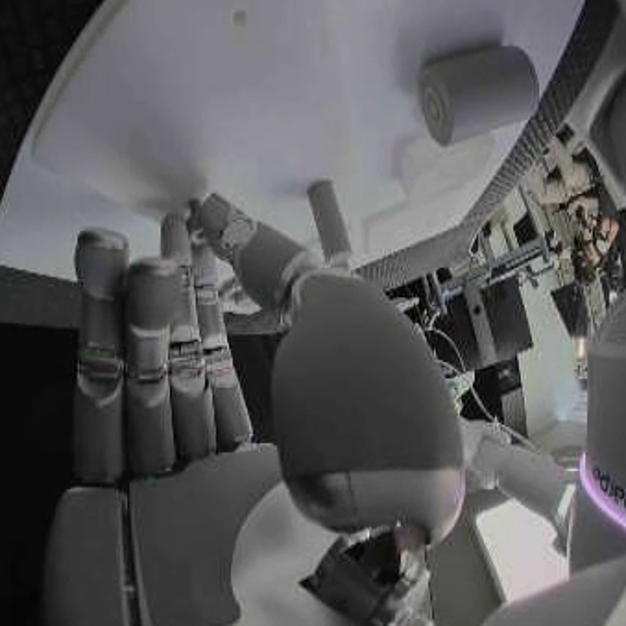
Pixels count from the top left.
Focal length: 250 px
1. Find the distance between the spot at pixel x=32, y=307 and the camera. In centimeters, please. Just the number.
13.8
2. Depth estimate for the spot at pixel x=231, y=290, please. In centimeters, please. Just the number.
26.0
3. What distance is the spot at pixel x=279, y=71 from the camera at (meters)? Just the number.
0.069
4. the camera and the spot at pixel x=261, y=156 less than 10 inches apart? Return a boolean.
true
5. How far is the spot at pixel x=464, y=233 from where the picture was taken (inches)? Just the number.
18.2
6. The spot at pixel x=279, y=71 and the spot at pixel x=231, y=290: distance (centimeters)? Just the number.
21.2
